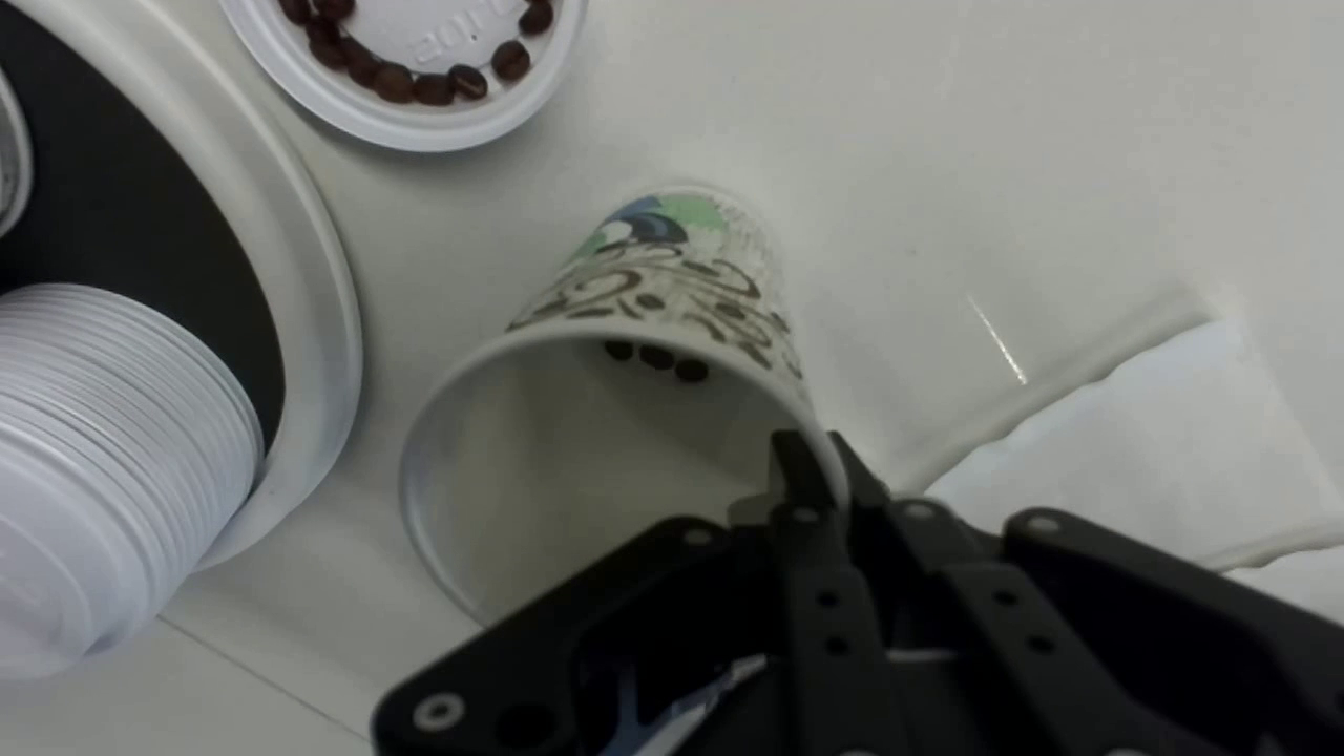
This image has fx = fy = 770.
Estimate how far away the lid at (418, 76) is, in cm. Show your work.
Actual size ≈ 7.2 cm
Edges: (270, 76), (560, 76)
Apparent size = 560 - 270 = 290 px
Depth = focal length · actual size / apparent size = 770 · 7.2 / 290 = 19.1 cm
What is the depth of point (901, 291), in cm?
24.0
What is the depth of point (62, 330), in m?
0.213
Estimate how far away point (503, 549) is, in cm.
18.1
